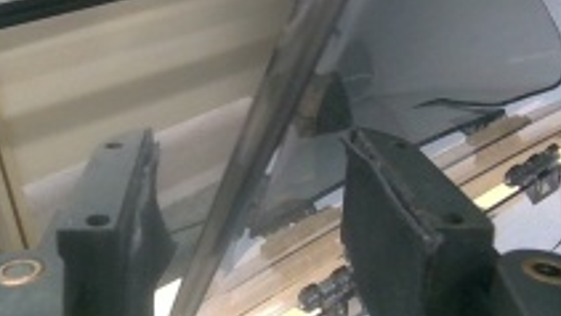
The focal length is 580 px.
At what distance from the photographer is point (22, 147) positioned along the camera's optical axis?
1.294m

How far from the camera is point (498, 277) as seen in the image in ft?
0.238

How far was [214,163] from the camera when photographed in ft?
6.161

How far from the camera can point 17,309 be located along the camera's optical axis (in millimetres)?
61

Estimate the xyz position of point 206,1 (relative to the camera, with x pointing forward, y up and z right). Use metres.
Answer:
(1.500, 0.414, -0.199)

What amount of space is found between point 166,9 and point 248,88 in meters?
0.384

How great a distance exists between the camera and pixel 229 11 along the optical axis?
1.564m

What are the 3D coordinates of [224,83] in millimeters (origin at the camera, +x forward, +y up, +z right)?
(1644, 213, -164)

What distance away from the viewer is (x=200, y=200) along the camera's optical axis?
1.739 m

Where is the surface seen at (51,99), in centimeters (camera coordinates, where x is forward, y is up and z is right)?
(130.8, 13.9, -54.4)

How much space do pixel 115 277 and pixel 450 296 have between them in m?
0.043

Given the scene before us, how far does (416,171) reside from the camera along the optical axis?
91 mm

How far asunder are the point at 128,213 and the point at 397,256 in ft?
0.123

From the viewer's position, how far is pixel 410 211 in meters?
0.081

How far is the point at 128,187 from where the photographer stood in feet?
0.268
